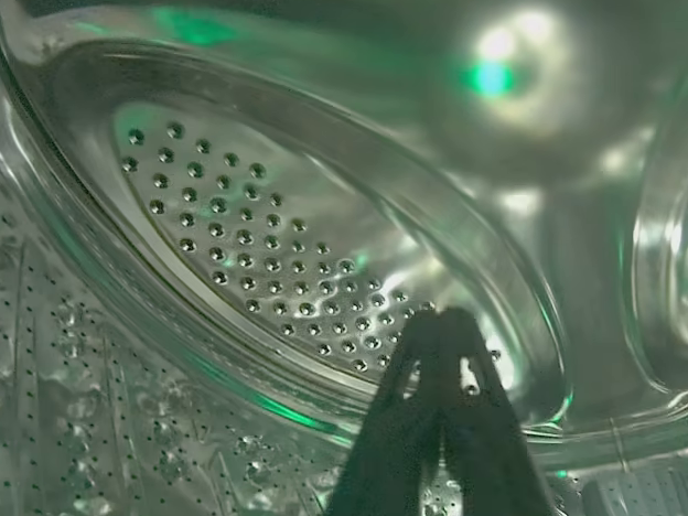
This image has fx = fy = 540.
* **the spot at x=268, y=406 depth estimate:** 0.339 m
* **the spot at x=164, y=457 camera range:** 0.294 m
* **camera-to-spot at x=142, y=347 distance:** 0.319 m
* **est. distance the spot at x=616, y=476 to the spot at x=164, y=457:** 0.253 m
